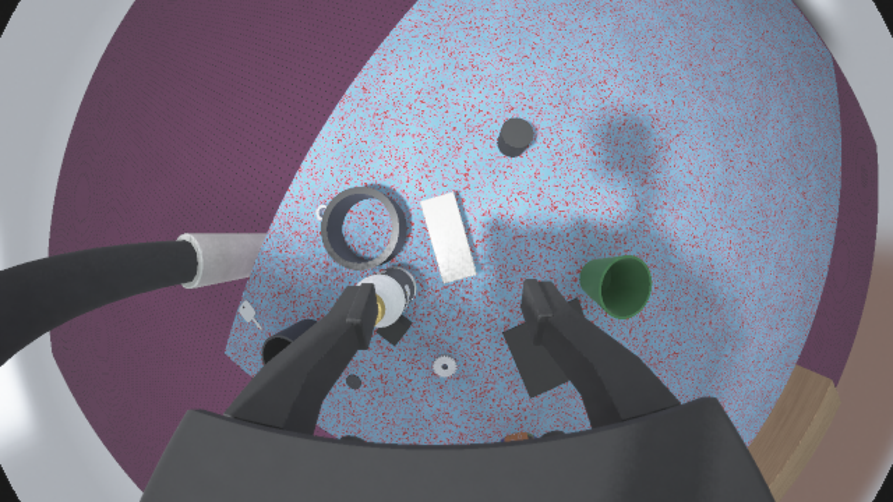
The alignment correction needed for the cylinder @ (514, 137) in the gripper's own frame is 0.074 metres right and 0.035 metres up.
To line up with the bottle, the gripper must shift left.
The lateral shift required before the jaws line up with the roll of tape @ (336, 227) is 0.132 metres left.
